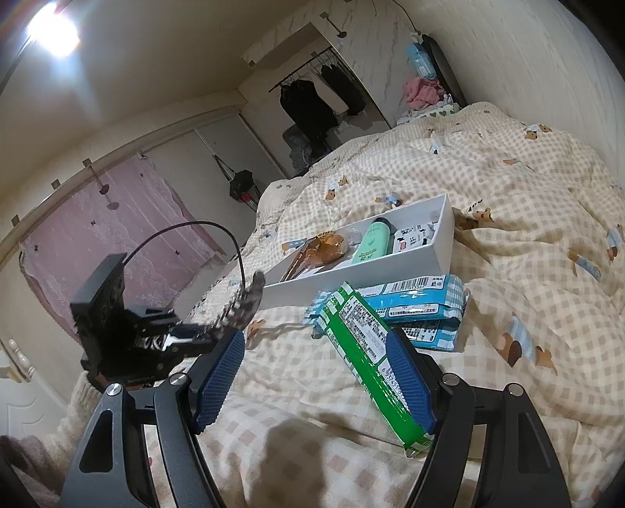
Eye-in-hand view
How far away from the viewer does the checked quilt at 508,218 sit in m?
~0.214m

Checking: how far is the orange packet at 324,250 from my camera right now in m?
~0.379m

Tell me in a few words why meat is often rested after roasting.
To help it keep its juices.

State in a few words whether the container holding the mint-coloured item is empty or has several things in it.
It has several things in it.

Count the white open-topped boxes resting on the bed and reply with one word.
One

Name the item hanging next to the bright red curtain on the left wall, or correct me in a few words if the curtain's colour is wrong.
The curtain is pink, not red.

